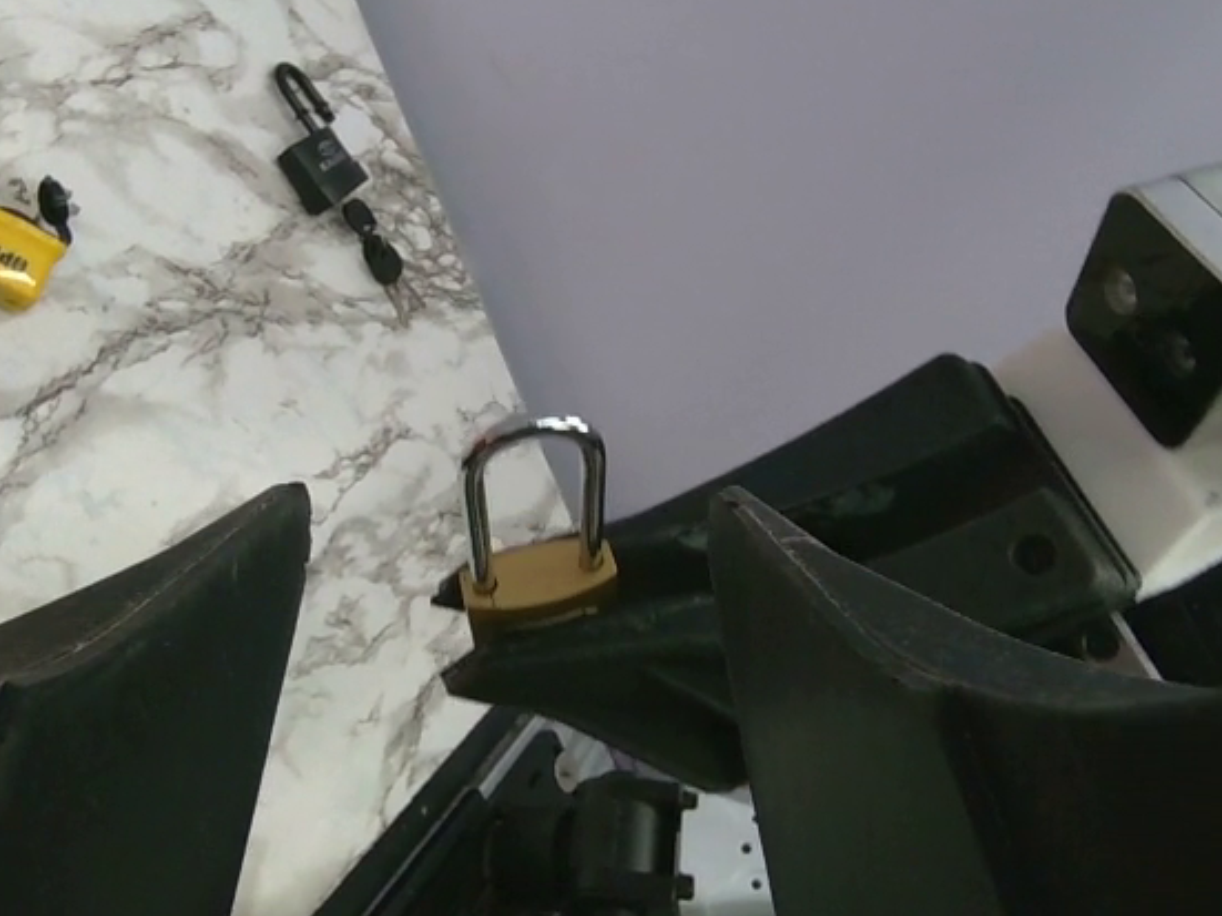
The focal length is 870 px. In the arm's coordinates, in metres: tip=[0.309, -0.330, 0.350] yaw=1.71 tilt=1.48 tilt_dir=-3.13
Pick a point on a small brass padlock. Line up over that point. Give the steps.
Small brass padlock: at (559, 579)
Where the gripper would land: left of the image
Offset right in the image ≈ 0.026 m
Offset up in the image ≈ -0.004 m
Image right, in the arm's axes = (cos(yaw), sin(yaw)) = (cos(1.71), sin(1.71)) = (-0.139, 0.990)
Image up, in the arm's axes = (-sin(yaw), cos(yaw)) = (-0.990, -0.139)
Move = offset right * image right + offset up * image up = 0.026 * (-0.139, 0.990) + (-0.004) * (-0.990, -0.139) = (0.000, 0.026) m
Target = tip + move = (0.309, -0.330) + (0.000, 0.026) = (0.309, -0.304) m
Distance to move = sqrt(0.000^2 + 0.026^2) = 0.026 m
Lined up already (within 0.02 m)? 0.026 >= 0.02, so no
